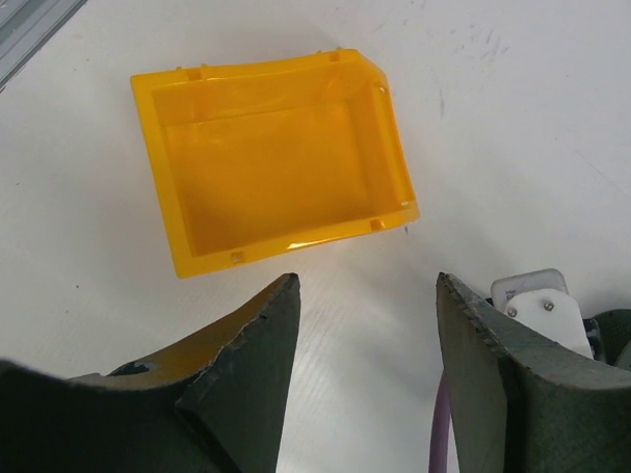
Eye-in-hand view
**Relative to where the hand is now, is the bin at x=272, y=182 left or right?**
left

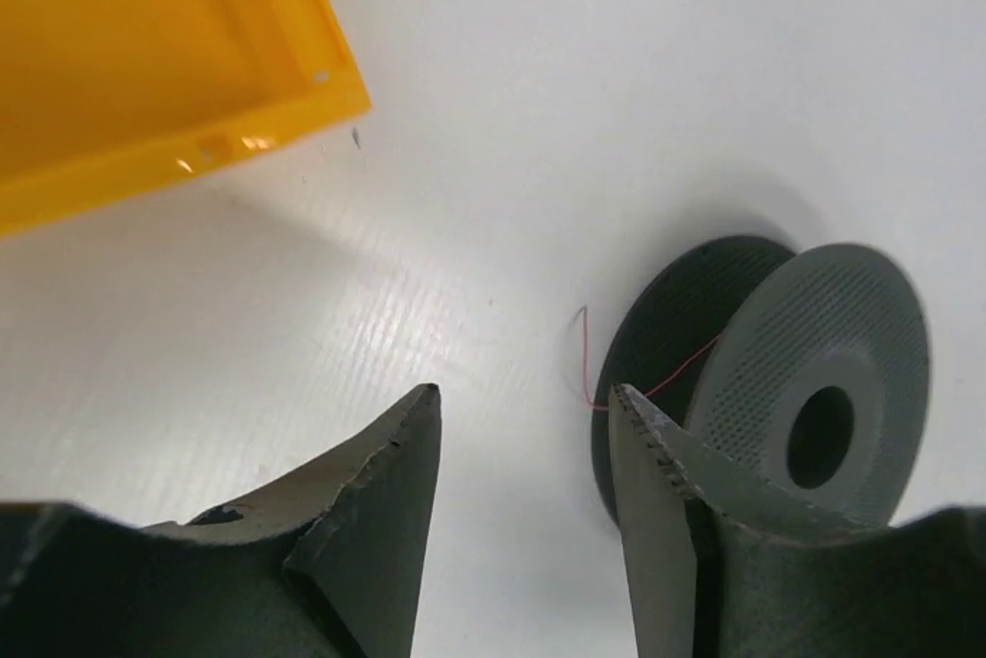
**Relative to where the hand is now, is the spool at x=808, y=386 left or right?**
right

